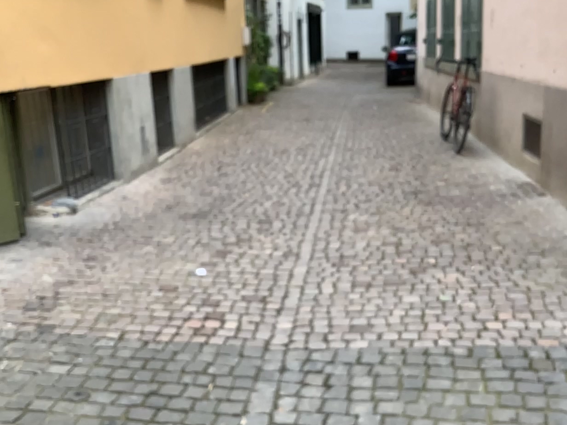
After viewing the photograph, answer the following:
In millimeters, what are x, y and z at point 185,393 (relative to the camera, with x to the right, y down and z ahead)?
(-419, 771, 3136)

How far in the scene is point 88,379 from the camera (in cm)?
325

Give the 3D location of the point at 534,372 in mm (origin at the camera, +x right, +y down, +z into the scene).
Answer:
(1077, 688, 3133)

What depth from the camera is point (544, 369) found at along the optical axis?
124 inches

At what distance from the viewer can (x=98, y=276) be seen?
466cm

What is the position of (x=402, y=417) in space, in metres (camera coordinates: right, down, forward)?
(0.47, 0.80, 2.86)

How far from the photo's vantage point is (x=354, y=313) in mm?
3953

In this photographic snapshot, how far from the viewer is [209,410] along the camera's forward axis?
2.99 meters

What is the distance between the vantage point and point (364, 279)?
4475 millimetres

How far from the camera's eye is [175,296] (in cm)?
430

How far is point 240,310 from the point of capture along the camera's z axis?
13.4ft

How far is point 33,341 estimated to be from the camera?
143 inches
